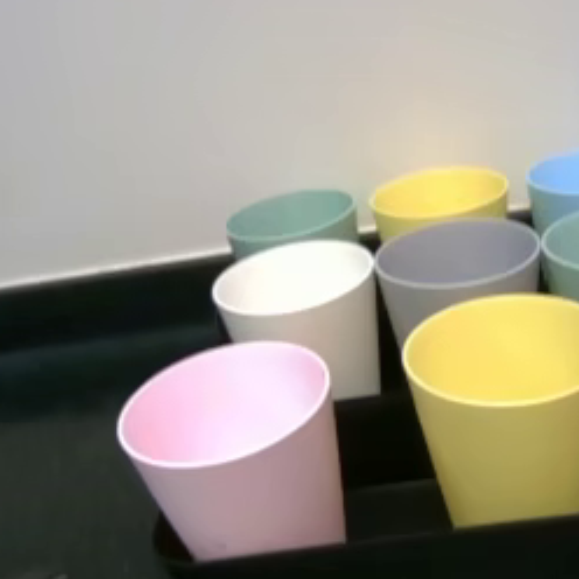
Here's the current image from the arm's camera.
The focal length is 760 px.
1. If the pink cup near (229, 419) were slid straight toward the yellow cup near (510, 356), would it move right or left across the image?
Right.
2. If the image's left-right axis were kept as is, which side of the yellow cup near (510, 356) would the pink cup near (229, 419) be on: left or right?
Left.
